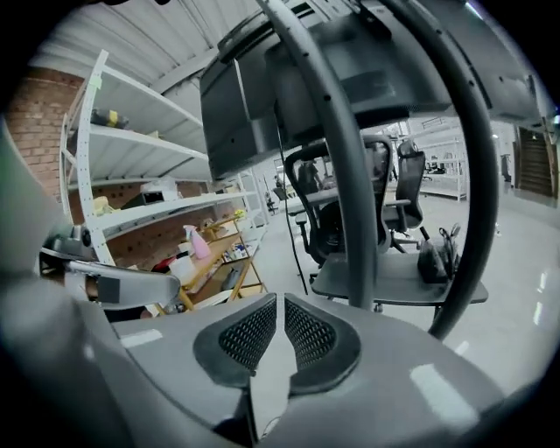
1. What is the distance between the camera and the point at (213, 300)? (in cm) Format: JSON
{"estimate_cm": 56.9}
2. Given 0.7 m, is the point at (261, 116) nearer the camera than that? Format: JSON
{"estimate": true}
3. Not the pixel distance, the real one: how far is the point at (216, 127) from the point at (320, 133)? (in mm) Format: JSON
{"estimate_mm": 386}
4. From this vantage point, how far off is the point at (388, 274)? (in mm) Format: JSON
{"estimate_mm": 293}
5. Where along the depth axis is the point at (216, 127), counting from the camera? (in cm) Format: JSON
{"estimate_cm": 38.8}
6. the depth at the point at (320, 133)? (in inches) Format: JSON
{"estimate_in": 9.3}
